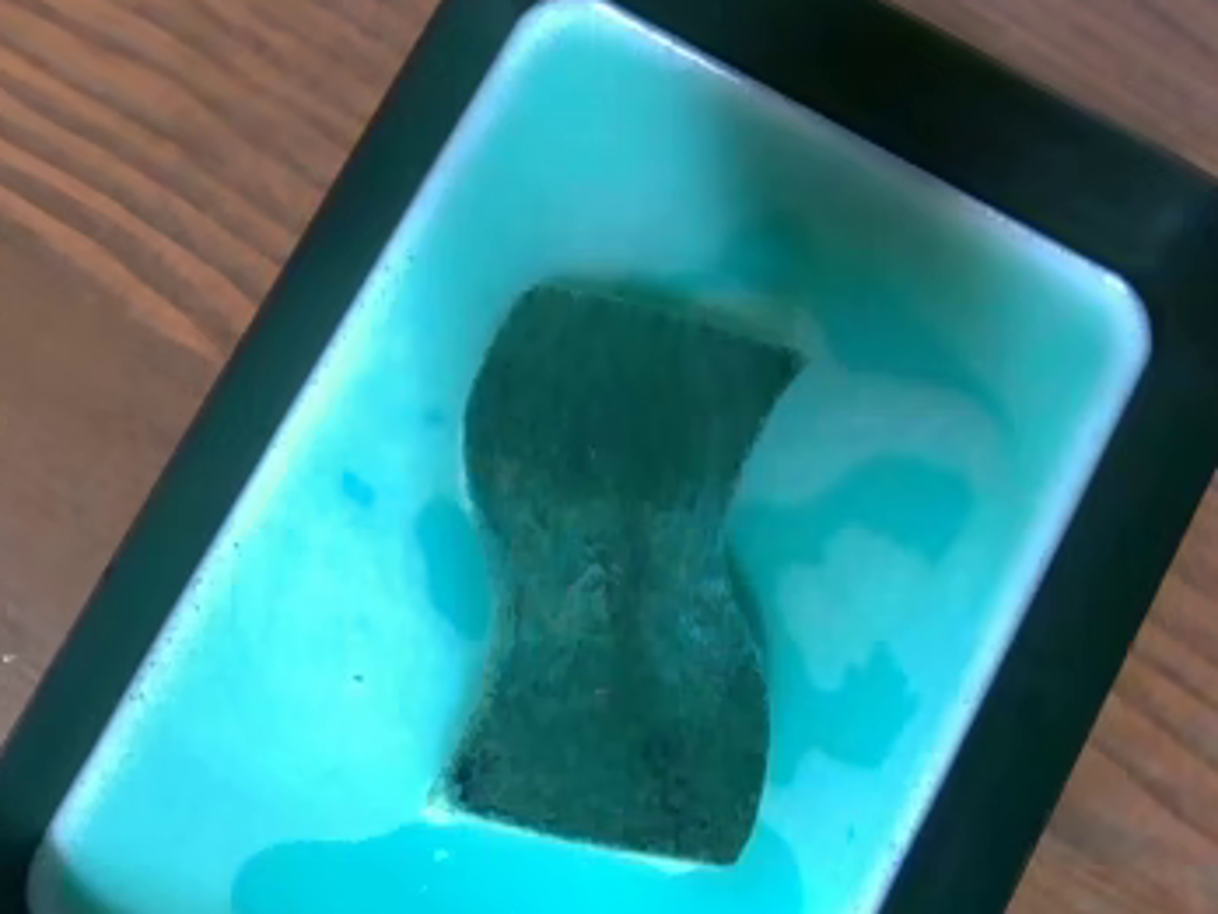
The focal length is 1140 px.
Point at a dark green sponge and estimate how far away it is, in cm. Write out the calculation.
Position in the image: (628, 569)
Edge pixels: (592, 843), (641, 291)
Span in the image = √((641 - 592)² + (843 - 291)²) = 554 px
Actual span ≈ 11.4 cm
Depth = focal length · actual span / span in the image = 1140 · 11.4 / 554 = 23.5 cm
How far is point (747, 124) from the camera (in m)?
0.271
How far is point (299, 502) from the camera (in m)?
0.260
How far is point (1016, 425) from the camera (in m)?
0.268
